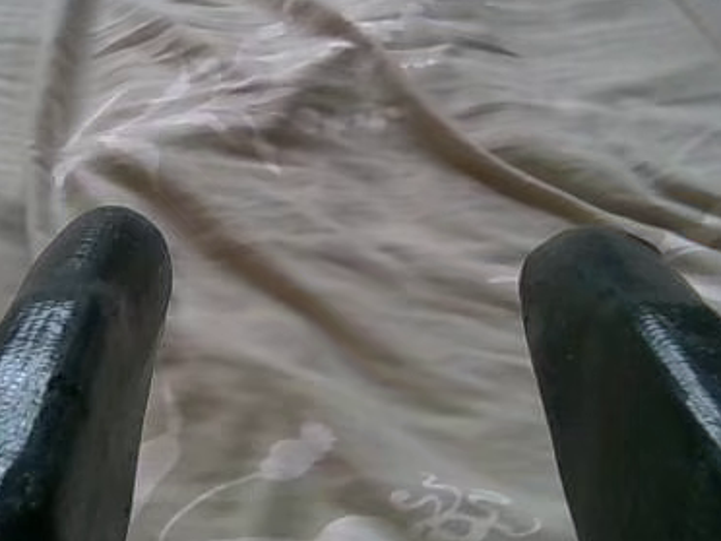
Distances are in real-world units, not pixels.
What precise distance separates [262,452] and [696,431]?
0.699ft

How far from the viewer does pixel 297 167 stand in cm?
34.1

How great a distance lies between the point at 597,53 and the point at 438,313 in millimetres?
179

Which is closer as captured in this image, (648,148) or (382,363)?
(382,363)

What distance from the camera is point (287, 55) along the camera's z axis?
382mm

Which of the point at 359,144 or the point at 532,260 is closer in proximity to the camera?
the point at 532,260

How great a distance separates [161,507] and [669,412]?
215 millimetres

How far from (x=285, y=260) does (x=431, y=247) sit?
5.9 cm

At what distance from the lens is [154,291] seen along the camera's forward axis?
95mm

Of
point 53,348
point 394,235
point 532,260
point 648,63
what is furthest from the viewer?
point 648,63

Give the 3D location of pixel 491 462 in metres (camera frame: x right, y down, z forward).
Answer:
(0.042, 0.062, 0.263)

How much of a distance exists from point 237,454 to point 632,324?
0.681ft

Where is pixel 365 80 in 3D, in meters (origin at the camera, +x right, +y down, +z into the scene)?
(0.002, -0.092, 0.372)

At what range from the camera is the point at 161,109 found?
0.359 m

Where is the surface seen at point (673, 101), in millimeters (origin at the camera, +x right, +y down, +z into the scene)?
(143, -78, 367)

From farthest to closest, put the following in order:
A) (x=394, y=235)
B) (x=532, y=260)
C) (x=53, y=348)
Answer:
1. (x=394, y=235)
2. (x=532, y=260)
3. (x=53, y=348)

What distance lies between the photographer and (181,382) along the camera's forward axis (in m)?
0.278

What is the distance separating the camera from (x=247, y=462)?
262mm

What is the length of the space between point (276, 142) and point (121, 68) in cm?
10.4

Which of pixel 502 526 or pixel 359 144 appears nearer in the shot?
pixel 502 526

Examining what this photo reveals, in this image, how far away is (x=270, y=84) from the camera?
36.7 centimetres

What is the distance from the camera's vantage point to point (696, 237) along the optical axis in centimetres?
32.4

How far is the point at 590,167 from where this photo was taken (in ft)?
1.119
